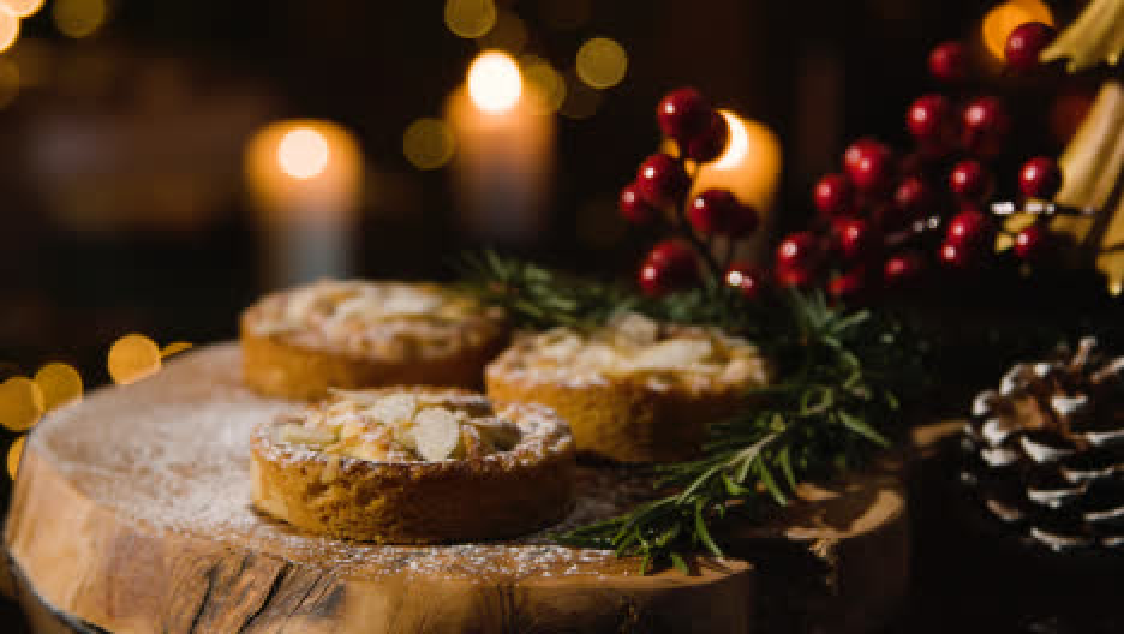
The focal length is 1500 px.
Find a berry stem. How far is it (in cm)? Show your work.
Location: (690, 231)
Opposite edges: (676, 159), (709, 282)
Size in the image = sqrt((709 - 676)^2 + (282 - 159)^2) = 127 px
True size ≈ 3.4 cm
Depth = focal length * true size / size in the image = 1500 * 3.4 / 127 = 40.2 cm
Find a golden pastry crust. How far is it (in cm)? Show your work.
Location: (419, 483)
Opposite edges: (253, 491), (572, 479)
Size in the image = sqrt((572 - 253)^2 + (491 - 479)^2) = 319 px
True size ≈ 7.3 cm
Depth = focal length * true size / size in the image = 1500 * 7.3 / 319 = 34.3 cm
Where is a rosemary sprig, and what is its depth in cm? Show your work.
Location: (760, 435)
Opposite edges: (467, 286), (889, 426)
Size in the image = sqrt((889 - 467)^2 + (426 - 286)^2) = 445 px
True size ≈ 11.6 cm
Depth = focal length * true size / size in the image = 1500 * 11.6 / 445 = 39.1 cm
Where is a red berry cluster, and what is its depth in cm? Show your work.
Location: (921, 190)
Opposite edges: (803, 286), (1050, 37)
Size in the image = sqrt((1050 - 803)^2 + (286 - 37)^2) = 351 px
True size ≈ 9.4 cm
Depth = focal length * true size / size in the image = 1500 * 9.4 / 351 = 40.2 cm
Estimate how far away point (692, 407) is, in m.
0.39
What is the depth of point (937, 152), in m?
0.40
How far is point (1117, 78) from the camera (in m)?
0.40
